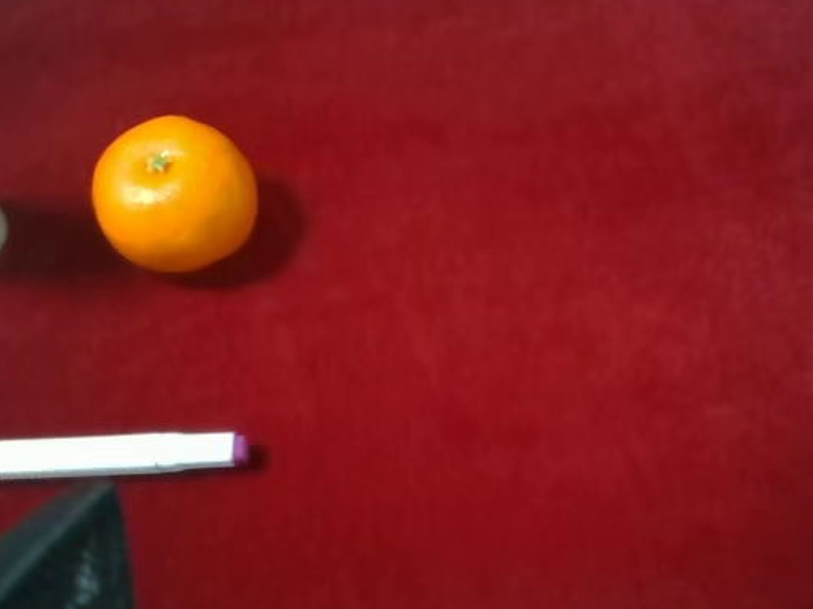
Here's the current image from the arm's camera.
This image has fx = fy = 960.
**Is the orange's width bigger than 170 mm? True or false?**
False.

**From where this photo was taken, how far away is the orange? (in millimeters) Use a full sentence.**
From the lens, the orange is about 441 mm away.

